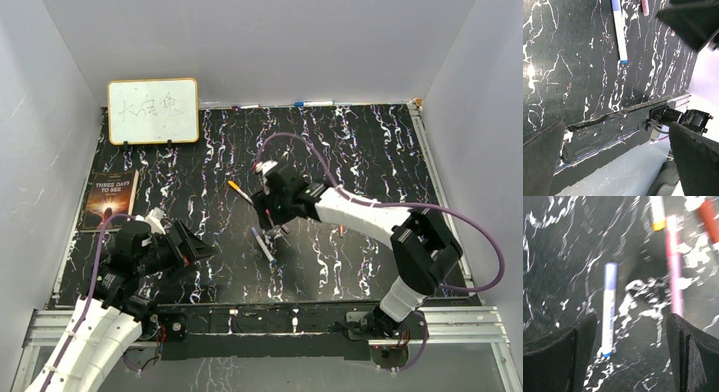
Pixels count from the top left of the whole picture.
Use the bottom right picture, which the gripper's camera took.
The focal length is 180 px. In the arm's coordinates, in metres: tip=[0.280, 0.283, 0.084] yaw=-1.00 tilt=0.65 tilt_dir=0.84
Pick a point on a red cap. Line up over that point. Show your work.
Red cap: at (709, 215)
Spot straight below the gripper: (643, 296)
Offset right in the image ≈ 0.066 m
Offset up in the image ≈ 0.086 m
Image right, in the arm's axes = (cos(yaw), sin(yaw)) = (cos(-1.00), sin(-1.00)) = (0.540, -0.841)
Image up, in the arm's axes = (-sin(yaw), cos(yaw)) = (0.841, 0.540)
Move = offset right * image right + offset up * image up = 0.066 * (0.540, -0.841) + 0.086 * (0.841, 0.540) = (0.108, -0.009) m
New position = tip + move = (0.280, 0.283) + (0.108, -0.009) = (0.388, 0.274) m
Distance to move = sqrt(0.108^2 + (-0.009)^2) = 0.108 m
Lined up before the move (within 0.02 m)? 0.108 >= 0.02, so no
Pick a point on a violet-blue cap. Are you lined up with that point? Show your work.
Violet-blue cap: at (610, 277)
Spot straight below the gripper: (643, 296)
Offset right in the image ≈ -0.037 m
Offset up in the image ≈ 0.024 m
Image right, in the arm's axes = (cos(yaw), sin(yaw)) = (cos(-1.00), sin(-1.00)) = (0.540, -0.841)
Image up, in the arm's axes = (-sin(yaw), cos(yaw)) = (0.841, 0.540)
Move = offset right * image right + offset up * image up = -0.037 * (0.540, -0.841) + 0.024 * (0.841, 0.540) = (0.000, 0.044) m
New position = tip + move = (0.280, 0.283) + (0.000, 0.044) = (0.280, 0.327) m
Distance to move = sqrt(0.000^2 + 0.044^2) = 0.044 m
Lined up (within 0.02 m)? 0.044 >= 0.02, so no
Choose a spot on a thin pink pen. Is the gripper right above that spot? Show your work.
Thin pink pen: at (674, 273)
Spot straight below the gripper: (643, 296)
Offset right in the image ≈ 0.036 m
Offset up in the image ≈ 0.029 m
Image right, in the arm's axes = (cos(yaw), sin(yaw)) = (cos(-1.00), sin(-1.00)) = (0.540, -0.841)
Image up, in the arm's axes = (-sin(yaw), cos(yaw)) = (0.841, 0.540)
Move = offset right * image right + offset up * image up = 0.036 * (0.540, -0.841) + 0.029 * (0.841, 0.540) = (0.044, -0.015) m
New position = tip + move = (0.280, 0.283) + (0.044, -0.015) = (0.324, 0.268) m
Distance to move = sqrt(0.044^2 + (-0.015)^2) = 0.046 m
Lined up (within 0.02 m)? 0.046 >= 0.02, so no
